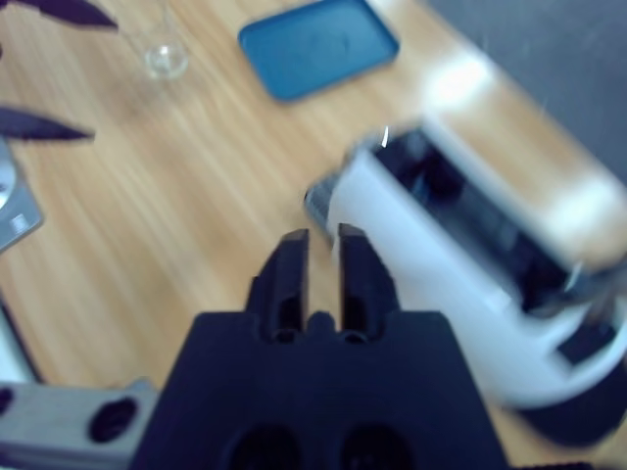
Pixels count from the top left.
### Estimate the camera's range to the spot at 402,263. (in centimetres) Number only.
20.2

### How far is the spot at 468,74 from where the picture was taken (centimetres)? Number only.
47.2

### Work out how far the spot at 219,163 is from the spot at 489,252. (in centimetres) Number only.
37.3

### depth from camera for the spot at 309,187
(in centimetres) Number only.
41.7

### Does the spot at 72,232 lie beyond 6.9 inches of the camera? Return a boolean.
true

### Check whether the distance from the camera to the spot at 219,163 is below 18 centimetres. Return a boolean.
false

